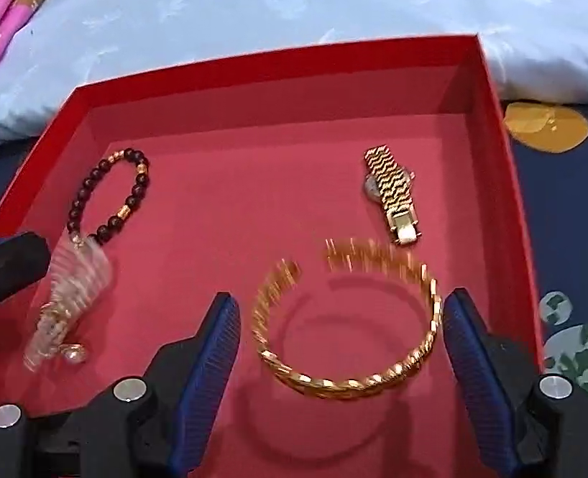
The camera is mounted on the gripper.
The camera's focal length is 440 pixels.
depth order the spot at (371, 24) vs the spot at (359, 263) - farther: the spot at (371, 24)
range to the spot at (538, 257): 6.4 inches
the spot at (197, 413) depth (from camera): 3.3 inches
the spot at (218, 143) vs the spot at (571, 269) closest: the spot at (571, 269)
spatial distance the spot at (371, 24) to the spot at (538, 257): 6.1 inches
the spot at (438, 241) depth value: 7.0 inches
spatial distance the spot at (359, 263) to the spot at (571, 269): 3.5 inches
